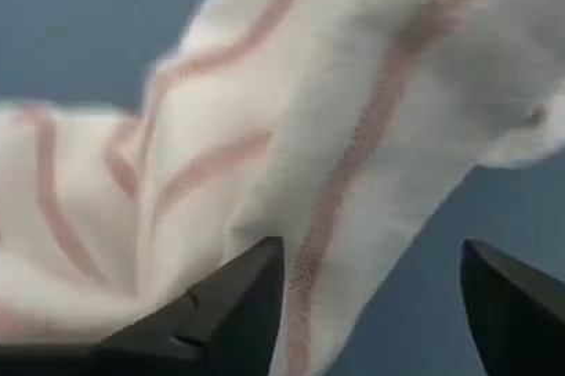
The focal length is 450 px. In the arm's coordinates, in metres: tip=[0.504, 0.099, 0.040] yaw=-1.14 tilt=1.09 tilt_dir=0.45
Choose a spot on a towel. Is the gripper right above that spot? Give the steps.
Towel: at (347, 134)
Where the gripper would land: (372, 334)
Error right in the picture ≈ -0.007 m
Error up in the picture ≈ 0.019 m
Picture right, in the arm's axes = (cos(yaw), sin(yaw)) = (cos(-1.14), sin(-1.14)) = (0.418, -0.909)
Picture up, in the arm's axes = (-sin(yaw), cos(yaw)) = (0.909, 0.418)
Move = error right × picture right + error up × picture up = -0.007 × (0.418, -0.909) + 0.019 × (0.909, 0.418) = (0.014, 0.014) m
Goal = tip + move = (0.504, 0.099) + (0.014, 0.014) = (0.518, 0.113) m
Distance to move = √(0.014² + 0.014²) = 0.01980 m
Lined up (within 0.02 m)? 0.01980 < 0.02, so yes
